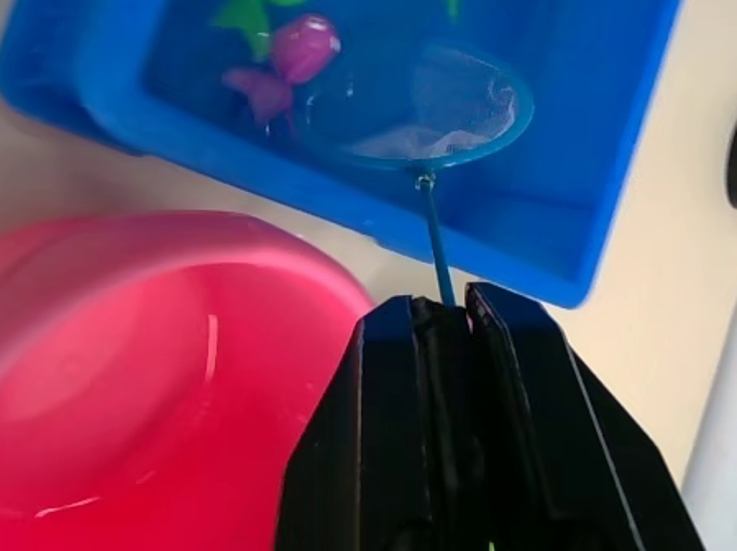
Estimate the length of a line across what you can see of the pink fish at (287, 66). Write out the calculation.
Actual size ≈ 3.3 cm
Edge pixels: (248, 99), (334, 28)
Size in the image = √((334 - 248)² + (99 - 28)²) = 112 px
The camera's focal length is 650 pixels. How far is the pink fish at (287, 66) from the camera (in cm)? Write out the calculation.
Depth = focal length · actual size / size in the image = 650 · 3.3 / 112 = 19.2 cm
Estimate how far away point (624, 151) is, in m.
0.226
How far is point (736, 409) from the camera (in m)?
0.590
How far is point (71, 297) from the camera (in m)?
0.101
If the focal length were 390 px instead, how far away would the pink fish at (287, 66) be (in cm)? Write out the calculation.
Depth = focal length · actual size / size in the image = 390 · 3.3 / 112 = 11.5 cm
